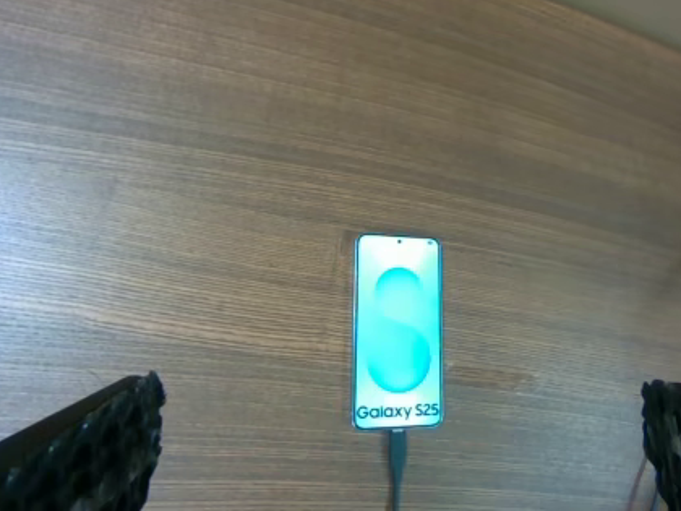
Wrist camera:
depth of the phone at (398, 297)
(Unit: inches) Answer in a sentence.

From the lens, the phone at (398, 297) is about 16.1in away.

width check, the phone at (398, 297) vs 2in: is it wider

Yep

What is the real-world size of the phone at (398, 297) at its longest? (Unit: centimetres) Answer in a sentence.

The maximum extent of the phone at (398, 297) is roughly 14.4cm.

